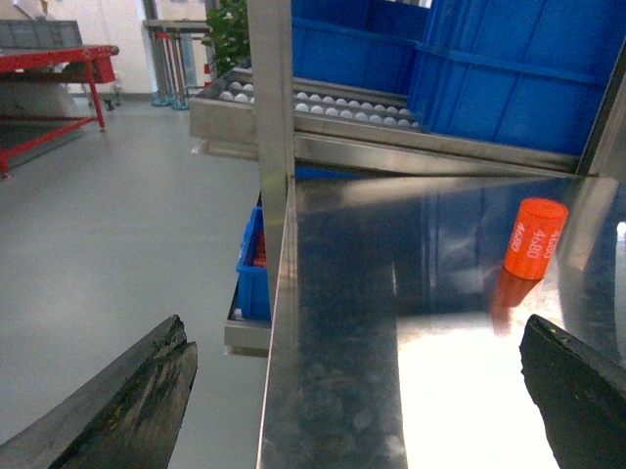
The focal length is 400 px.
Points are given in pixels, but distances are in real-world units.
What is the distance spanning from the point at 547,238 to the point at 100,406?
45.4 centimetres

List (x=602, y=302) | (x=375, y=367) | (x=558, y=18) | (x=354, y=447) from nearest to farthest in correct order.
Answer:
(x=354, y=447) → (x=375, y=367) → (x=602, y=302) → (x=558, y=18)

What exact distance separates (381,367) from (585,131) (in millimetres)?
731

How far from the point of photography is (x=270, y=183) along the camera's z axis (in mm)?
732

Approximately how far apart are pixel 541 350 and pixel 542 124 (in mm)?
841

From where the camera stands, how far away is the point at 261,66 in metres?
0.626

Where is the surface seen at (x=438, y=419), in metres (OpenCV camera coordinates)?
(0.091, 0.135, 0.299)

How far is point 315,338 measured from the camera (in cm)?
37.3

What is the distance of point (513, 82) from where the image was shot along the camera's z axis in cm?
74.7

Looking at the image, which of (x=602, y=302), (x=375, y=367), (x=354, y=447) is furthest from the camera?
(x=602, y=302)

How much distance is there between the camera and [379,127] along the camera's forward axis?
2.437 feet

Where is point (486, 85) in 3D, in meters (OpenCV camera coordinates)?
(0.322, -0.306, 0.753)

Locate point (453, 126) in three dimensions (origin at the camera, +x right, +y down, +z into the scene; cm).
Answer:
(27.2, -24.0, 79.9)

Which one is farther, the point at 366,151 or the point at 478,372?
the point at 366,151

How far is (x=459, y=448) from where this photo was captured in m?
0.278

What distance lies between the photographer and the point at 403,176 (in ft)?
2.499

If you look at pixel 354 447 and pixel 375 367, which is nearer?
pixel 354 447

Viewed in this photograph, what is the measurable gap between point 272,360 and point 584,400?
29.5 cm

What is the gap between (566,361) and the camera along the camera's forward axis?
0.083 meters

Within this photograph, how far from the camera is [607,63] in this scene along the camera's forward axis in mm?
716

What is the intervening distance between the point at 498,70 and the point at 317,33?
570 millimetres

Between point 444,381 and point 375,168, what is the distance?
488 mm

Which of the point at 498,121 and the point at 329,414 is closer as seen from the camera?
the point at 329,414
